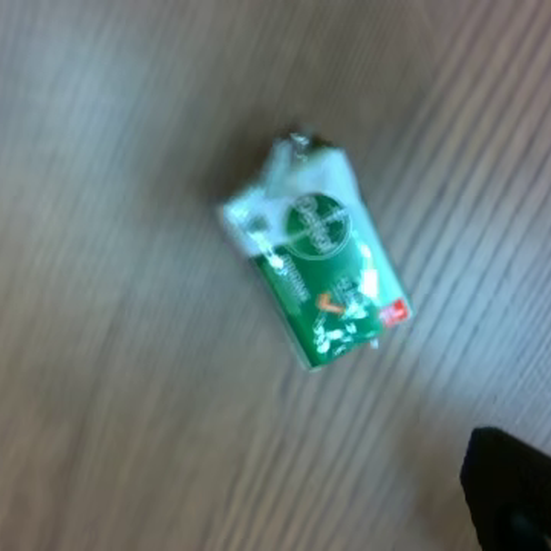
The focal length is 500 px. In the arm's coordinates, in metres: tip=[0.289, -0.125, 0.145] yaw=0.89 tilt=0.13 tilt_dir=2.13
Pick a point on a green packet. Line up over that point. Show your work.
Green packet: at (296, 222)
Spot straight below the gripper: (207, 251)
Gap right in the picture ≈ 0.036 m
Gap up in the picture ≈ 0.020 m
Picture right, in the arm's axes = (cos(yaw), sin(yaw)) = (cos(0.89), sin(0.89)) = (0.629, 0.777)
Picture up, in the arm's axes = (-sin(yaw), cos(yaw)) = (-0.777, 0.629)
Move = gap right · picture right + gap up · picture up = 0.036 · (0.629, 0.777) + 0.020 · (-0.777, 0.629) = (0.007, 0.041) m
Goal = tip + move = (0.289, -0.125) + (0.007, 0.041) = (0.296, -0.084) m
Distance to move = √(0.007² + 0.041²) = 0.042 m
Lined up before moving (within 0.02 m)? 0.042 ≥ 0.02, so no
